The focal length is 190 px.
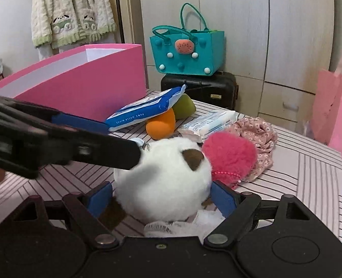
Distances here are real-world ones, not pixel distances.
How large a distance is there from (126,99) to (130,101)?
0.038ft

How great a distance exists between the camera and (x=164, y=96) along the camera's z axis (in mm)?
256

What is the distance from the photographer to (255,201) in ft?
0.282

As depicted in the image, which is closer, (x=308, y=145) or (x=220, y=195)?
(x=220, y=195)

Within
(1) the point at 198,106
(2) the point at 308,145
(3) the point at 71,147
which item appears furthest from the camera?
(1) the point at 198,106

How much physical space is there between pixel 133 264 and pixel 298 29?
1034 mm

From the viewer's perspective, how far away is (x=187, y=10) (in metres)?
0.834

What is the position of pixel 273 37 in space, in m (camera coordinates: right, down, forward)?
(0.504, -0.492, 0.738)

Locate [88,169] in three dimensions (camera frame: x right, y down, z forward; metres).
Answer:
(-0.109, 0.040, 0.233)

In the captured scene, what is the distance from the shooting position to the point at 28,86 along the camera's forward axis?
329 mm

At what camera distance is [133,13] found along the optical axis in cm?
108.6

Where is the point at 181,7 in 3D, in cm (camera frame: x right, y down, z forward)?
(6.5, -69.9, 83.8)

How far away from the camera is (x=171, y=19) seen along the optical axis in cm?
90.0

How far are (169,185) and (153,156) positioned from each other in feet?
0.080

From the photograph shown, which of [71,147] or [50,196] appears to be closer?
[71,147]

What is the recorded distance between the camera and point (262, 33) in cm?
75.2

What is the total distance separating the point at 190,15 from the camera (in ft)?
2.789

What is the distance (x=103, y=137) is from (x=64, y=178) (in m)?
0.165

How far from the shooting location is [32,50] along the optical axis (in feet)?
3.928

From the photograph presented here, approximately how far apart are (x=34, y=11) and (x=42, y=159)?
1217 millimetres

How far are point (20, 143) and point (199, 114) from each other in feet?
0.985

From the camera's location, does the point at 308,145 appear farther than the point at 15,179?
Yes

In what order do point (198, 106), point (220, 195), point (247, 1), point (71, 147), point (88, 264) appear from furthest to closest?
point (247, 1) > point (198, 106) > point (220, 195) > point (71, 147) > point (88, 264)
